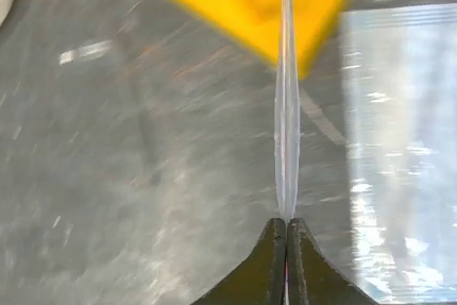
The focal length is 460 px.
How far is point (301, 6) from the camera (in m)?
0.264
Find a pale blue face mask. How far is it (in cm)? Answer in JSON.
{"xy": [430, 94], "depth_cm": 26.8}
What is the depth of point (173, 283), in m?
0.288
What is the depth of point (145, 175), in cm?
29.0
